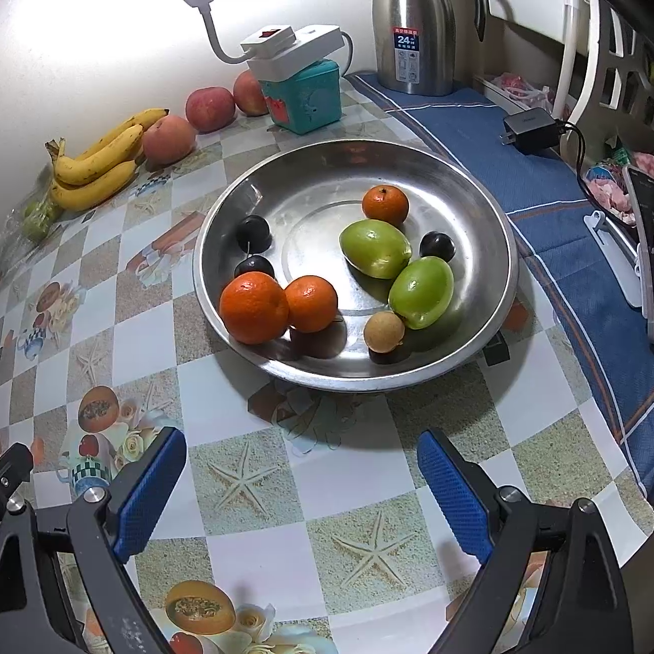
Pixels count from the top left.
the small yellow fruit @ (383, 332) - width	2.4 cm
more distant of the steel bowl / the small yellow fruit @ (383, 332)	The steel bowl
